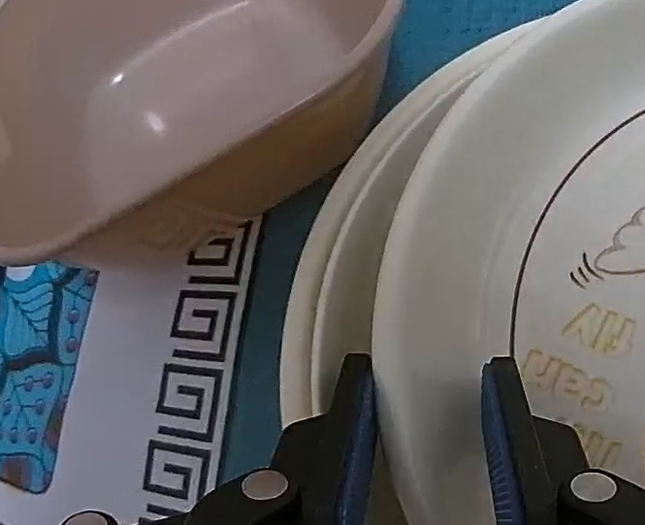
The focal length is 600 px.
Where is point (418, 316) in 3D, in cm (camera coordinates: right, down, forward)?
(2.0, 1.2, 12.5)

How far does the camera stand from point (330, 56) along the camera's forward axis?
0.731 feet

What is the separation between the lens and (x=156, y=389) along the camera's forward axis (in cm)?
19.3

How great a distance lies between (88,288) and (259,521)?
6.61 inches

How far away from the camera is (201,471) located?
0.176m

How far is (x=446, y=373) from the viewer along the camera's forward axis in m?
0.126

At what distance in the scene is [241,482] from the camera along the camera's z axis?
0.264 feet

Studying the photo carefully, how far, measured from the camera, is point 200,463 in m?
0.178

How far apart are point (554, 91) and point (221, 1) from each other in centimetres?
17.0

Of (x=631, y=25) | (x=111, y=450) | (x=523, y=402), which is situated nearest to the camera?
(x=523, y=402)

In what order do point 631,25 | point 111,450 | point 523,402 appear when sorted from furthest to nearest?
1. point 111,450
2. point 631,25
3. point 523,402

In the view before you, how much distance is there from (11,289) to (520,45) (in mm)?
217

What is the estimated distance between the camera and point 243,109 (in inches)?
8.99

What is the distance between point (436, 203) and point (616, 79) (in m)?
0.065

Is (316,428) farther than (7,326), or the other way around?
(7,326)

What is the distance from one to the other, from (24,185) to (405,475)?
184 mm

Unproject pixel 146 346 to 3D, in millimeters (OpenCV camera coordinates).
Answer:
(-62, 29, 201)

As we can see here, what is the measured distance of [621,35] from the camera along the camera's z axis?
0.438ft

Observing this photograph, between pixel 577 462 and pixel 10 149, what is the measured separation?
0.742ft

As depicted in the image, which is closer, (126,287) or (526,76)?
(526,76)

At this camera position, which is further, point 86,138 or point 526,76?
point 86,138

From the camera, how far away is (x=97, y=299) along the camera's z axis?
0.706 feet

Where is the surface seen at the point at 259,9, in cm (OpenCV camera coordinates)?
(-3.1, -11.0, 24.5)
